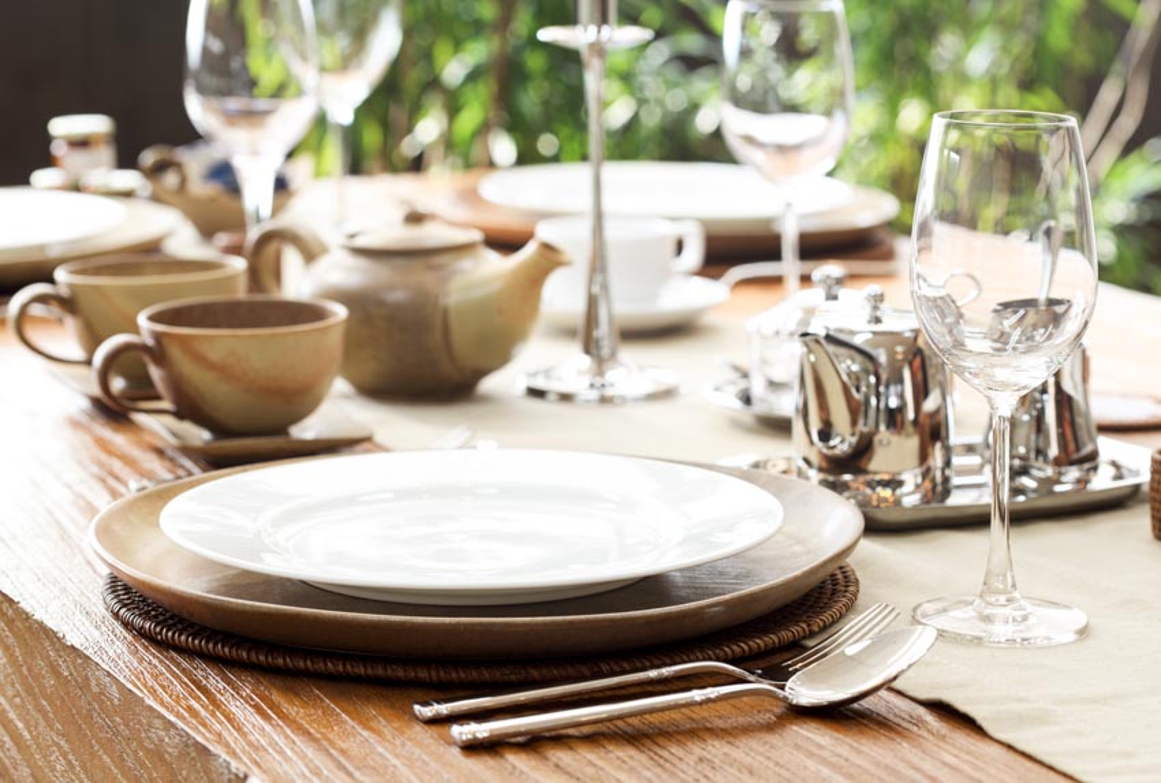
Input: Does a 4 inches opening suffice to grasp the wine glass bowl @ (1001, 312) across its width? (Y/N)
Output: Y
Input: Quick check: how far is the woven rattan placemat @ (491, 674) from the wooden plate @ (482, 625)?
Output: Estimated: 0.8 inches.
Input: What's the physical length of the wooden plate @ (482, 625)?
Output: close to 11.0 inches
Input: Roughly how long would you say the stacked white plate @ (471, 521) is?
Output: My estimate is 10.5 inches.
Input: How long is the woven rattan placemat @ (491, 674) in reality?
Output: Around 11.3 inches, longest side.
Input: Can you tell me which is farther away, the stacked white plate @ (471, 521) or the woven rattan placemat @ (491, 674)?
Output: The stacked white plate, by depth.
